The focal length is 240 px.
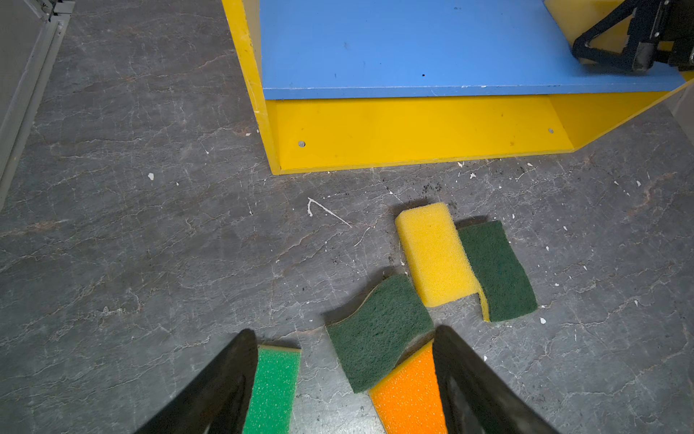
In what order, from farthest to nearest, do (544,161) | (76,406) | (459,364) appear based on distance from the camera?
(544,161) → (76,406) → (459,364)

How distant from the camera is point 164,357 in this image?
0.25 m

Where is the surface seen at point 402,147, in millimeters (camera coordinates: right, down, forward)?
(84, -83, 366)

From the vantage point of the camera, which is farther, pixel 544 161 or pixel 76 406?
pixel 544 161

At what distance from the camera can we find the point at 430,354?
0.876ft

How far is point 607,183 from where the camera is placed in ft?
1.35

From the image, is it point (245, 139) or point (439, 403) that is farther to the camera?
point (245, 139)

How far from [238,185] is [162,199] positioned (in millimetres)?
90

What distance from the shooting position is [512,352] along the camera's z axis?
0.30m

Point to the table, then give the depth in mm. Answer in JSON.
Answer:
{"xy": [150, 244], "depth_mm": 285}

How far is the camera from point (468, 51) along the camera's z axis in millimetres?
255

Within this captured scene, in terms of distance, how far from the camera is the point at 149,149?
12.72 inches

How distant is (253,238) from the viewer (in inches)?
11.93

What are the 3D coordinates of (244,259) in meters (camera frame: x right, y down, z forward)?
(-0.124, 0.060, 0.293)

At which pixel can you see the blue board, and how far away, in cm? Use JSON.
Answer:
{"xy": [413, 45], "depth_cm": 24.6}

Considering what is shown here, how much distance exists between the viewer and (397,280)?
0.29 metres

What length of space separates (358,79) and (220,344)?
0.29 metres

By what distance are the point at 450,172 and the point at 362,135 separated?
146mm

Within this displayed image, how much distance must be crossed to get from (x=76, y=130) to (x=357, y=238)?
392 mm
